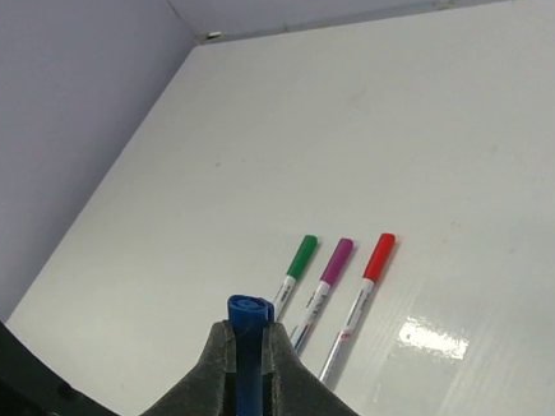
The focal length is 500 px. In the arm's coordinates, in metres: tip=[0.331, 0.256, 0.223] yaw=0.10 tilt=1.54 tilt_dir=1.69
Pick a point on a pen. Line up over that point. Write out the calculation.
Pen: at (387, 241)
Spot straight below the gripper: (250, 334)
Gap right in the picture ≈ -0.005 m, ignoring height (the point only appears right of the landing spot because of the viewpoint)
Gap up in the picture ≈ 0.183 m
Picture right, in the arm's axes = (cos(yaw), sin(yaw)) = (cos(0.10), sin(0.10)) = (0.995, 0.100)
Picture up, in the arm's axes = (-sin(yaw), cos(yaw)) = (-0.100, 0.995)
Move = gap right * picture right + gap up * picture up = -0.005 * (0.995, 0.100) + 0.183 * (-0.100, 0.995) = (-0.023, 0.182) m
Target = tip + move = (0.331, 0.256) + (-0.023, 0.182) = (0.308, 0.438) m
Length of the move = sqrt((-0.023)^2 + 0.182^2) = 0.183 m
Lined up before moving (within 0.02 m)? 0.183 >= 0.02, so no
